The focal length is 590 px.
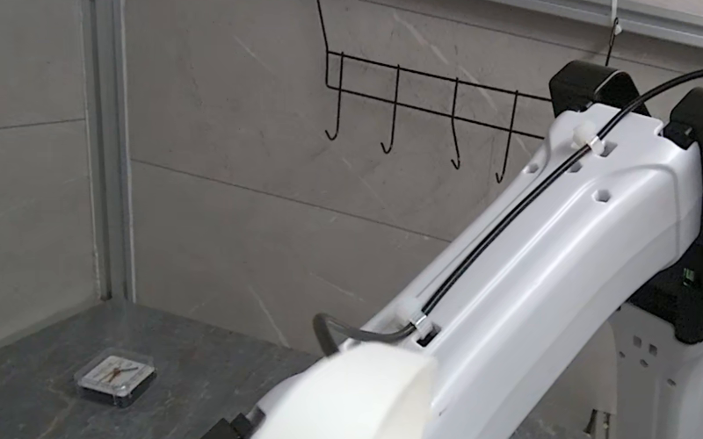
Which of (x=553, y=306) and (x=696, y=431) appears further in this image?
(x=696, y=431)

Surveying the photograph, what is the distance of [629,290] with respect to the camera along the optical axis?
0.22 meters

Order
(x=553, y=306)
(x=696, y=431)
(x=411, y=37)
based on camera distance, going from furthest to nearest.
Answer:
(x=411, y=37)
(x=696, y=431)
(x=553, y=306)

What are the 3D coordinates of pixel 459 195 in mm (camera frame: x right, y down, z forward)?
(143, -29, 764)

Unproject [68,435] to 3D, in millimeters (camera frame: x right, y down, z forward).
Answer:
(-272, 209, 670)

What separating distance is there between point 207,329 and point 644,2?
687 mm

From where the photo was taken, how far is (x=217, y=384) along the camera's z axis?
2.512 feet

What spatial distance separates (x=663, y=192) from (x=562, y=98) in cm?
6.4

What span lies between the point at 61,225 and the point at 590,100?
82.7 centimetres

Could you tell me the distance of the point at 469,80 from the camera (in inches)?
28.68

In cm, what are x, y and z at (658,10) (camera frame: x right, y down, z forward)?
(32.7, -21.2, 59.7)

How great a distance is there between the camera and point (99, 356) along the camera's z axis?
2.649 ft

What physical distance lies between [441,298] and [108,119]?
2.692 feet

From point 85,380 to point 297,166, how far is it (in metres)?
0.34

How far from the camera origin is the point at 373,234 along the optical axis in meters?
0.83

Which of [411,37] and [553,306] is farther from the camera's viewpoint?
[411,37]

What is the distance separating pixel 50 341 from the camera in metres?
0.84

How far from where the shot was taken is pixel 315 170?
846mm

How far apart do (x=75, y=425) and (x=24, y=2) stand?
0.46m

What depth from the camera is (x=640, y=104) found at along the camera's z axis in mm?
233

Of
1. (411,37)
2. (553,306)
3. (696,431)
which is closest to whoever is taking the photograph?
(553,306)

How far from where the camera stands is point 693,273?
9.78 inches
